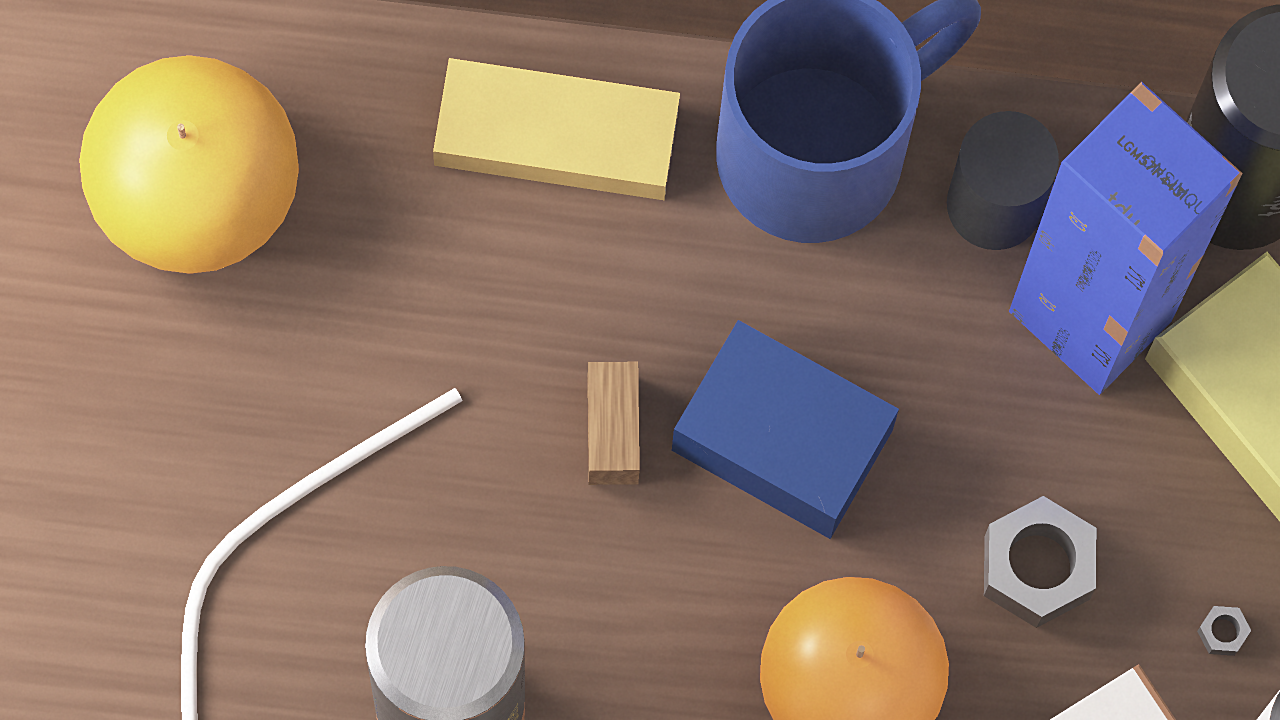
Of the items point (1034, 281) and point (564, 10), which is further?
point (564, 10)

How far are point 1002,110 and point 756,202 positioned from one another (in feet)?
0.351

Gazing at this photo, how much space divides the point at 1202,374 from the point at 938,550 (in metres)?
0.115

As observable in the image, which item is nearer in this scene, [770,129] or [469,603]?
[469,603]

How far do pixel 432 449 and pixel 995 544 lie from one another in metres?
0.207

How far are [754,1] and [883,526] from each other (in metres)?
1.048

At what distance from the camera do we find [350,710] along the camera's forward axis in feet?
5.901

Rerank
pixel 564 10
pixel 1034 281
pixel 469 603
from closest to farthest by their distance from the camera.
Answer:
pixel 469 603, pixel 1034 281, pixel 564 10

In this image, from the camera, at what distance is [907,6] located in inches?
111.60

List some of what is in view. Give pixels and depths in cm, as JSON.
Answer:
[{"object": "block", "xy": [784, 429], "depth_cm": 179.4}, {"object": "nut", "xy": [1235, 620], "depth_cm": 180.7}]

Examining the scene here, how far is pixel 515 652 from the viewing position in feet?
5.480

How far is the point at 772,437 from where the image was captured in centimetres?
179.3

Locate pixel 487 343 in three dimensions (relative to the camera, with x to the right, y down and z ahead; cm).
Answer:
(-5.6, -0.6, 183.4)

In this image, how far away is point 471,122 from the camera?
6.023ft

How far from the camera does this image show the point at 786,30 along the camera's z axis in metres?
1.808

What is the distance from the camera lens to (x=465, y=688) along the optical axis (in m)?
1.666

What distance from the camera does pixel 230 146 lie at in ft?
5.832

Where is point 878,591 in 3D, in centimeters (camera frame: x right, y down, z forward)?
(8.4, 8.1, 176.1)
